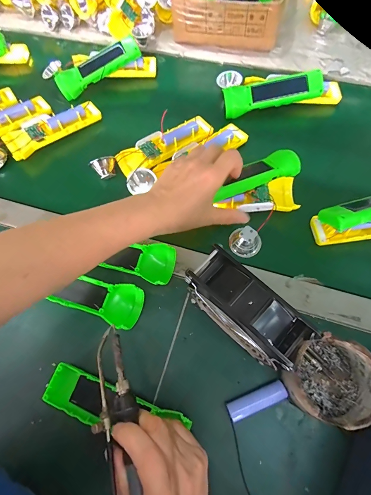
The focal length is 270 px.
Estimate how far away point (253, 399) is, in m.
0.286
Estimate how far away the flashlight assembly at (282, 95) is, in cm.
46.0
